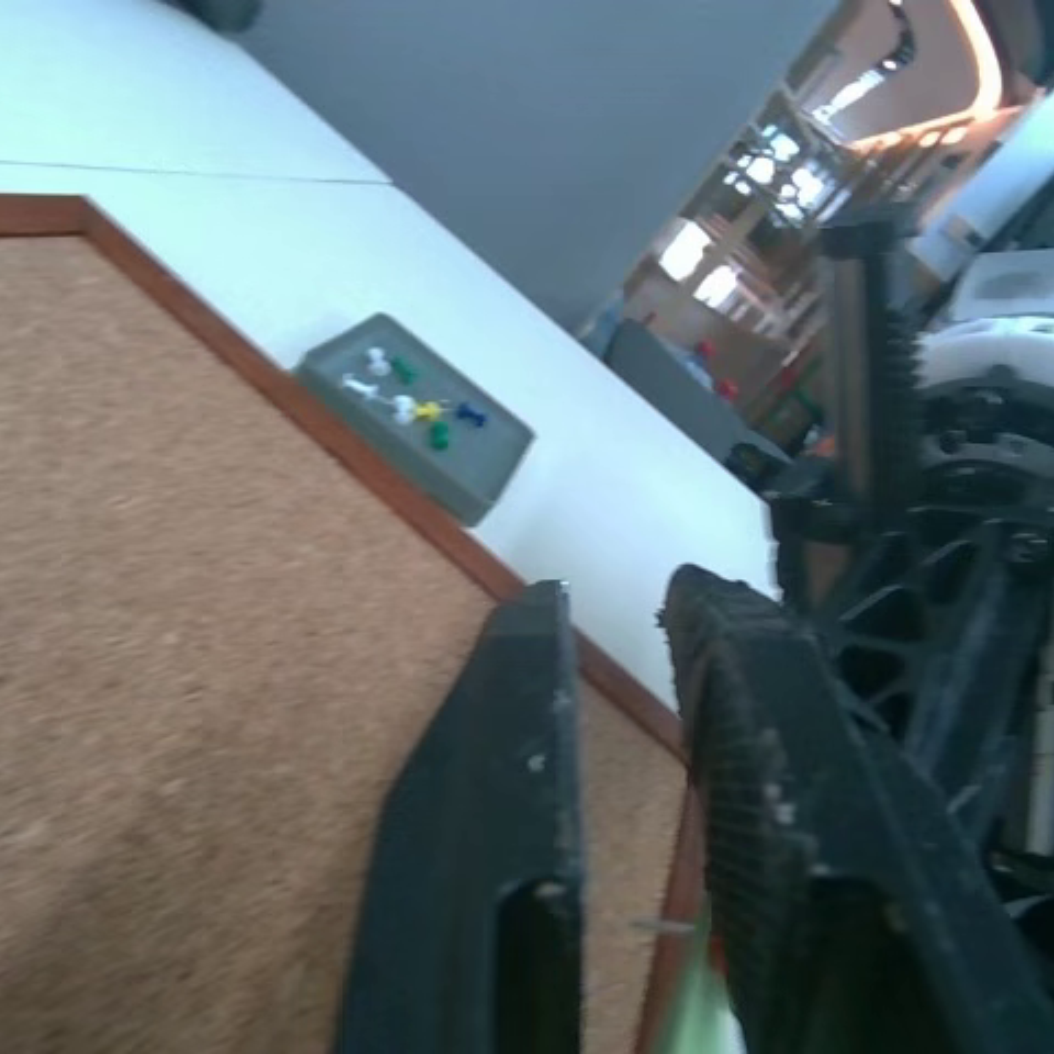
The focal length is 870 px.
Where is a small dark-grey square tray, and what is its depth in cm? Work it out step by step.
Position in the image: (488, 457)
Endpoints: (330, 340), (507, 485)
Span in the image = √((507 - 330)² + (485 - 340)²) = 229 px
Real span ≈ 8.9 cm
Depth = focal length × real span / span in the image = 870 × 8.9 / 229 = 33.8 cm
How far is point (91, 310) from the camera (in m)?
0.24
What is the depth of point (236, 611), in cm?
19.7
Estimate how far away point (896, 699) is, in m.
0.10
